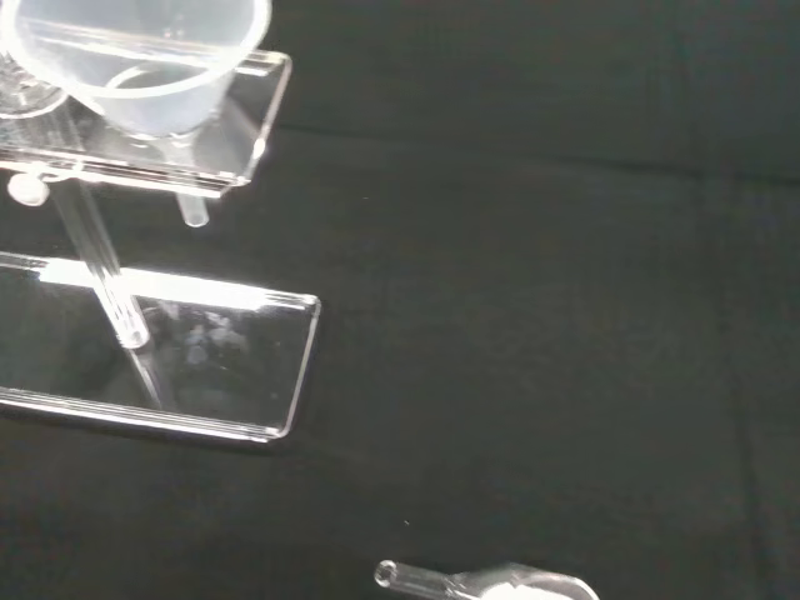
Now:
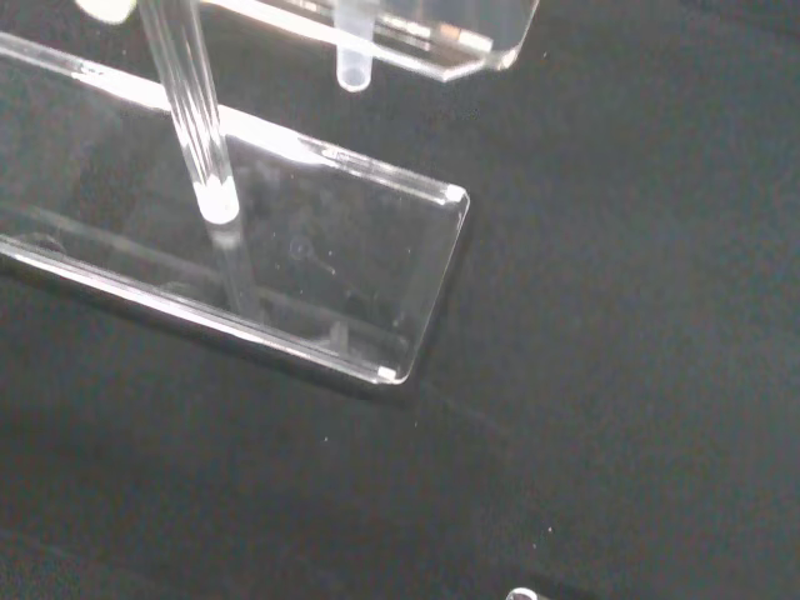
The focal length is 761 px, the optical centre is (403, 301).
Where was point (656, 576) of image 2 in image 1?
[486, 540]
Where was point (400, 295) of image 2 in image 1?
[276, 376]
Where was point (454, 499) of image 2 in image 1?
[330, 512]
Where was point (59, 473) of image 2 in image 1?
[28, 543]
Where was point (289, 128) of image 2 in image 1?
[179, 275]
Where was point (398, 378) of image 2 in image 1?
[279, 432]
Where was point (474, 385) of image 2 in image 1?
[337, 430]
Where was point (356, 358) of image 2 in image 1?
[247, 425]
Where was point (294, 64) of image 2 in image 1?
[182, 233]
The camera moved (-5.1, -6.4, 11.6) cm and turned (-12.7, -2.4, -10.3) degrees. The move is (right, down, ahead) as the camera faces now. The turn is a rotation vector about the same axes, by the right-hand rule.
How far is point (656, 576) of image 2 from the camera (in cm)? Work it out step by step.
Match in image 1: (486, 540)
Lens distortion: small
Corrected for the turn = (486, 540) rotated by (12.7, 2.4, 10.3) degrees = (486, 379)
Disparity in y = 379 − 576 = -197 px
Pixels from centre = 379 − 301 = 78 px
Depth = (focal length × move down − pixels from centre × move ahead) / disparity = (761 × (-6.4) − 78 × 11.6) / (-197) = (-4870.4 − 904.8) / (-197) = -5775.2 / (-197) = 29.3 cm
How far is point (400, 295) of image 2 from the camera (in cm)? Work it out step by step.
Match in image 1: (276, 376)
Lens distortion: small
Corrected for the turn = (276, 376) rotated by (12.7, 2.4, 10.3) degrees = (312, 186)
Disparity in y = 186 − 295 = -109 px
Pixels from centre = 186 − 301 = -115 px
Depth = (focal length × move down − pixels from centre × move ahead) / disparity = (761 × (-6.4) − (-115) × 11.6) / (-109) = (-4870.4 − (-1334)) / (-109) = -3536.4 / (-109) = 32.4 cm
